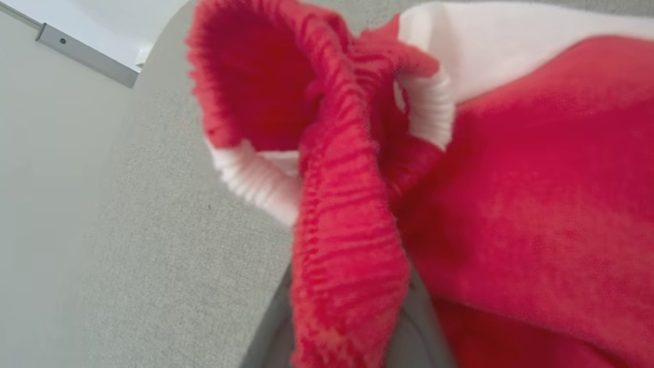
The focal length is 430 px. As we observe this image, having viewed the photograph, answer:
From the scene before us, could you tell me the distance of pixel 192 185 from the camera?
237 millimetres

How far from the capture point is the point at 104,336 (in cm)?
23.5

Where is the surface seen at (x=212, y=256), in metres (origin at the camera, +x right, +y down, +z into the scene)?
(-0.054, 0.034, 0.207)

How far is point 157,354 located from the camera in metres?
0.205

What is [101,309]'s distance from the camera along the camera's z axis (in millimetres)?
245

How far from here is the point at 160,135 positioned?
10.95 inches

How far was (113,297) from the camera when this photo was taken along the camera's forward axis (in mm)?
242

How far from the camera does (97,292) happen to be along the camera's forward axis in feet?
0.831

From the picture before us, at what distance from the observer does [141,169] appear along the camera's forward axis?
27.3 cm

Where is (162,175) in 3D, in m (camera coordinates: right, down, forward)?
(-0.095, -0.005, 0.256)

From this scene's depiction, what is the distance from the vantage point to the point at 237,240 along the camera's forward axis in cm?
20.2

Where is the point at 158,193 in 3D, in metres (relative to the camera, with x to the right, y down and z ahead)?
(-0.096, 0.006, 0.252)

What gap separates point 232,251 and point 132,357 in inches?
2.95

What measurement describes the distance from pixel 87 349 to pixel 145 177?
0.325ft

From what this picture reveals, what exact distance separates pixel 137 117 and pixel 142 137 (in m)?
0.036
